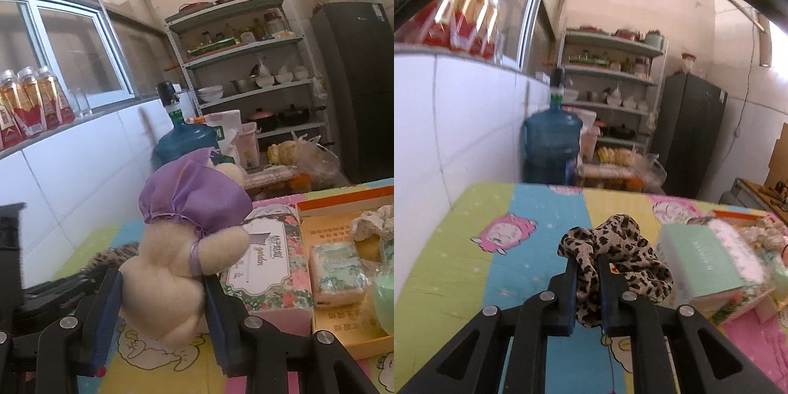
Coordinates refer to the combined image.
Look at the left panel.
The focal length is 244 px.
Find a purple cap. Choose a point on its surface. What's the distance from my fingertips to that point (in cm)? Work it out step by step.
Where the fingertips would meet: pixel (165, 279), depth ≈ 12.9 cm
Purple cap: pixel (191, 195), depth ≈ 11.4 cm
Ahead = object depth − fingertip depth = 11.4 − 12.9 = -1.5 cm
Right of the fingertips ≈ 1.2 cm
Down from the fingertips ≈ -4.5 cm
Distance = √(ahead² + right² + down²) = √((-1.5)² + 1.2² + (-4.5)²) = 4.9 cm
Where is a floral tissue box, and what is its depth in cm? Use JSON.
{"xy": [267, 258], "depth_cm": 20.5}
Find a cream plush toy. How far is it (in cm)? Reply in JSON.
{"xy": [168, 278], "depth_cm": 10.5}
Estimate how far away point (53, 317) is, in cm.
16.5
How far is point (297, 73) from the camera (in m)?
1.399
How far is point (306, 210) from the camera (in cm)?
30.5
